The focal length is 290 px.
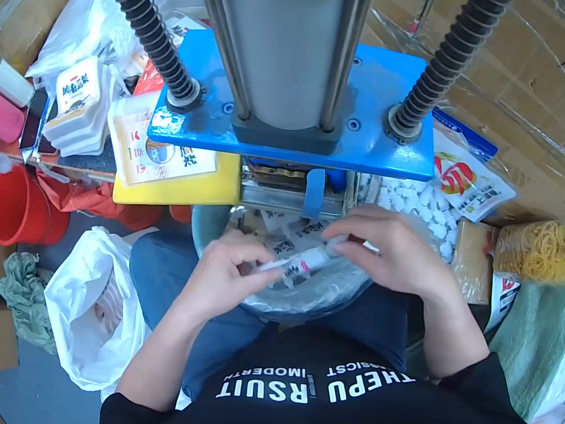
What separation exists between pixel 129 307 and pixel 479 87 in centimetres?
76.4

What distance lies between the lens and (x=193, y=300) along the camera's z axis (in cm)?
28.6

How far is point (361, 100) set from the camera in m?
0.217

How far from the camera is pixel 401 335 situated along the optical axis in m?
0.508

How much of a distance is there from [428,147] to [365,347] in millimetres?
370

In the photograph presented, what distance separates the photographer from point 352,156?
0.683 ft

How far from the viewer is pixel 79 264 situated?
659 mm

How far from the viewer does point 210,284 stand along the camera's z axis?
286mm

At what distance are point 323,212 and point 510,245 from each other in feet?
0.965

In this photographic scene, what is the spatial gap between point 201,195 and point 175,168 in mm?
58

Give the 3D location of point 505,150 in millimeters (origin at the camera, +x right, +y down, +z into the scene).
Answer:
(256, -62, 258)

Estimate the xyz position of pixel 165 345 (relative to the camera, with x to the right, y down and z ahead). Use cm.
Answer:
(-12.7, 15.0, 28.2)

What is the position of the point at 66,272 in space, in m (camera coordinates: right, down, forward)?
(-0.594, 0.186, 0.639)

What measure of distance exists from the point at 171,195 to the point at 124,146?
0.368ft

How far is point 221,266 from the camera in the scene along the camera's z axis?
28.9cm

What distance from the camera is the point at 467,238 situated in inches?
15.21

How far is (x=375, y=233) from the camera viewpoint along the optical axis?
26.0 cm

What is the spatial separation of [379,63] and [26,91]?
78.4 cm
